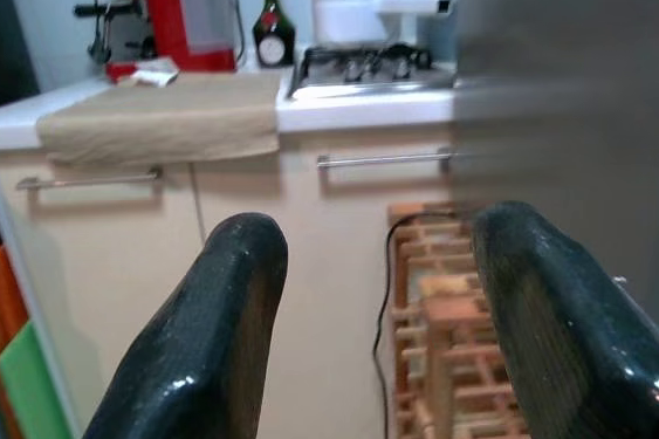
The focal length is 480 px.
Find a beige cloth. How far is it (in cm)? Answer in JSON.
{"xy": [165, 117], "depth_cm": 65.8}
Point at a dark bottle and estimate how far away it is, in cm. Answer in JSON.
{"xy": [268, 16], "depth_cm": 103.3}
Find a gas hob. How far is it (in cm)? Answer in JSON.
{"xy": [371, 69], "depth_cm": 80.1}
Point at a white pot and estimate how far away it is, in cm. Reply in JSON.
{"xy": [355, 0], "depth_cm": 90.0}
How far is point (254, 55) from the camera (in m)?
1.14
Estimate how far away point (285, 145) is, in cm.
69.3
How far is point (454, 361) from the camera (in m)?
0.43
